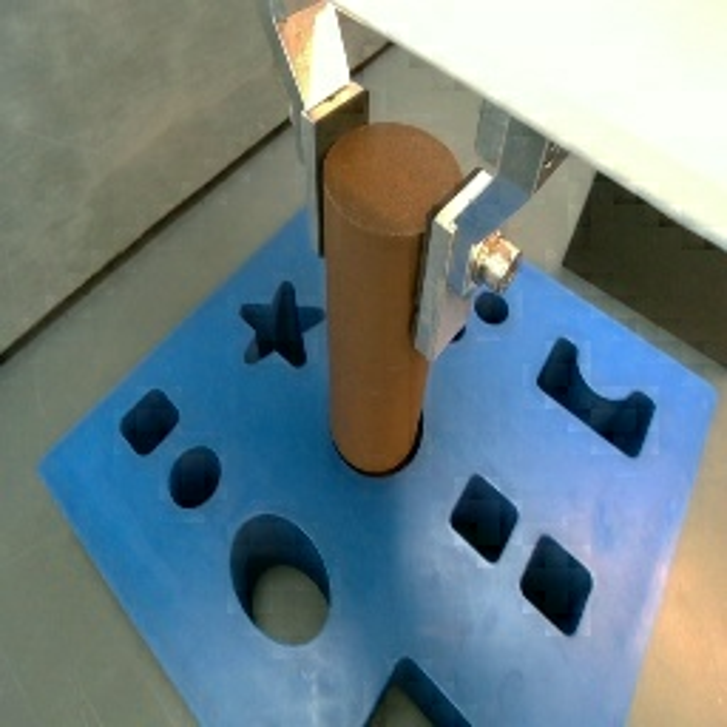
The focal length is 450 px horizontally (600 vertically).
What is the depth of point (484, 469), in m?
0.19
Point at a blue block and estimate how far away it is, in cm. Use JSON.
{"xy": [515, 572], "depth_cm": 17.3}
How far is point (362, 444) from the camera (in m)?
0.18
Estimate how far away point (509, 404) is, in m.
0.21
